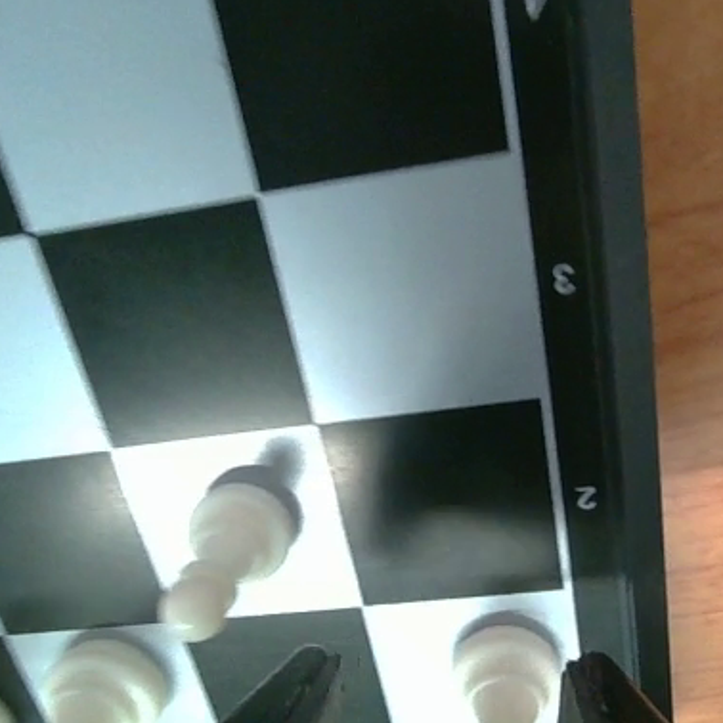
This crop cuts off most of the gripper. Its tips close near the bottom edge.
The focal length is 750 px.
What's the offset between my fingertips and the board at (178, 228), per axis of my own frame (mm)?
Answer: 36 mm left / 53 mm up / 25 mm forward
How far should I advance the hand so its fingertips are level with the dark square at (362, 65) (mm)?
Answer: 24 mm
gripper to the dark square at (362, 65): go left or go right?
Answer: Left
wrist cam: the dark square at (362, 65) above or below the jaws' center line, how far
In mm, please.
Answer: 72 mm up
